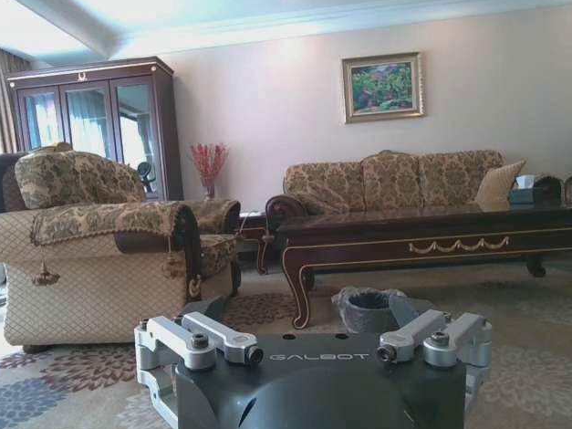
<question>What distance separates point [89, 246] from point [488, 214], in m? Tell me briefly.</question>
<answer>It's about 1.73 m.</answer>
<question>How far away does point [555, 248] sit from the point where this was shot, in m? Tell me briefly.</question>
<answer>Depth: 1.61 m.</answer>
<question>For point [403, 12] and point [89, 246], which is farther from the camera? Tell me briefly.</question>
<answer>I'd go with point [403, 12].</answer>
